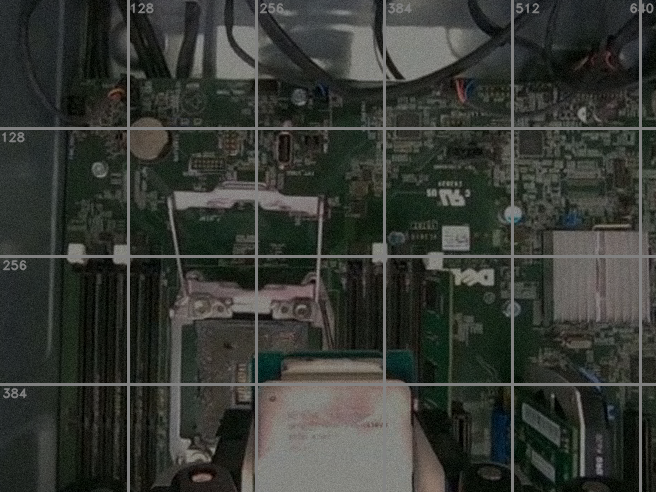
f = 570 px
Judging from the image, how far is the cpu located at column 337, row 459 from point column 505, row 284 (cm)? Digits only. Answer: 14.6
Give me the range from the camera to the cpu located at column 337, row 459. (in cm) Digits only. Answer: 15.3
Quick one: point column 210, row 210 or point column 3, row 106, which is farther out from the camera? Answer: point column 210, row 210
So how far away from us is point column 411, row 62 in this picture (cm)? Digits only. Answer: 27.9
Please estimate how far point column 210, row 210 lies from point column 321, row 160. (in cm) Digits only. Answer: 5.7
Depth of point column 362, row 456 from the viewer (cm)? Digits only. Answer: 15.3
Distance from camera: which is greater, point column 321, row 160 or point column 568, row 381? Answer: point column 321, row 160
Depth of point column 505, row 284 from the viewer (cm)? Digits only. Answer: 26.9
